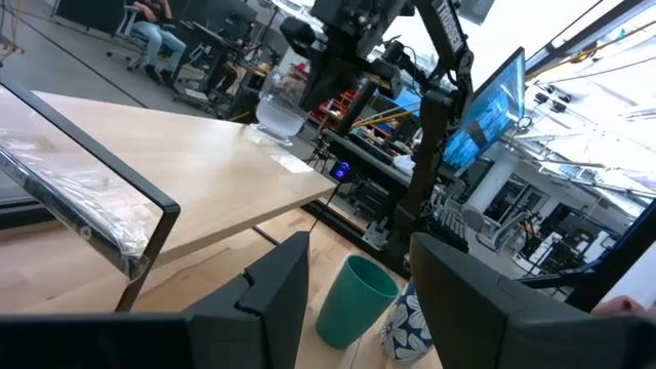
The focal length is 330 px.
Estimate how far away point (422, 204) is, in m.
0.683
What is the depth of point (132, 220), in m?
0.192
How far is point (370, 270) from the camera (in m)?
0.455
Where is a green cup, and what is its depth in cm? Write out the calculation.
Pixel: (363, 292)
Edge pixels: (328, 343), (379, 267)
Size in the image = √((379 - 328)² + (343 - 267)²) = 92 px
Actual size ≈ 11.9 cm
Distance = focal length × actual size / size in the image = 330 × 11.9 / 92 = 42.7 cm
